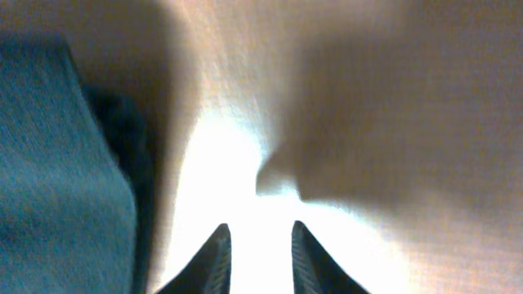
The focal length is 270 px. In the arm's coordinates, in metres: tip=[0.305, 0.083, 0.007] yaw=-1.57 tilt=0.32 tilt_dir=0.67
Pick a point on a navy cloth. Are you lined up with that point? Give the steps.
Navy cloth: pixel (68, 209)
Going straight down, the gripper lands at: (268, 217)
Offset right in the picture ≈ -0.101 m
Offset up in the picture ≈ -0.004 m
Picture right, in the arm's axes = (cos(yaw), sin(yaw)) = (cos(-1.57), sin(-1.57)) = (0.001, -1.000)
Picture up, in the arm's axes = (-sin(yaw), cos(yaw)) = (1.000, 0.001)
Move = offset right × picture right + offset up × picture up = -0.101 × (0.001, -1.000) + (-0.004) × (1.000, 0.001) = (-0.004, 0.101) m
New position = tip + move = (0.305, 0.083) + (-0.004, 0.101) = (0.301, 0.184) m
Length of the move = √((-0.004)² + 0.101²) = 0.101 m
Lined up (within 0.02 m)? 0.101 ≥ 0.02, so no
